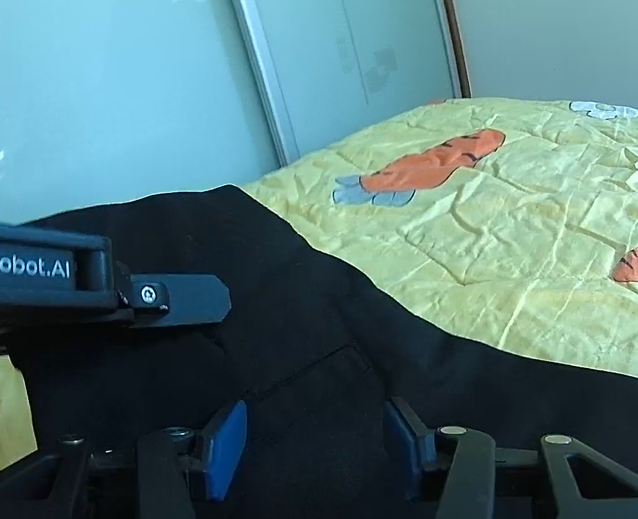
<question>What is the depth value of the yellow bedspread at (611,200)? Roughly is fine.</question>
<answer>Depth: 34 cm.</answer>
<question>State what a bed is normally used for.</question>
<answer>Sleeping or resting.</answer>
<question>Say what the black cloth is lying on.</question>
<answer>The black cloth is lying on the bed with the yellow cover.</answer>
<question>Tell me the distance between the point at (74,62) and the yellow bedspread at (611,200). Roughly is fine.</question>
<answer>About 83 cm, straight-line.</answer>
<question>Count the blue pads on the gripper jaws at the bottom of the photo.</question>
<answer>There are two blue pads on the gripper jaws.</answer>
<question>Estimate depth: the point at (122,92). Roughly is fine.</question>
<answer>Around 80 cm.</answer>
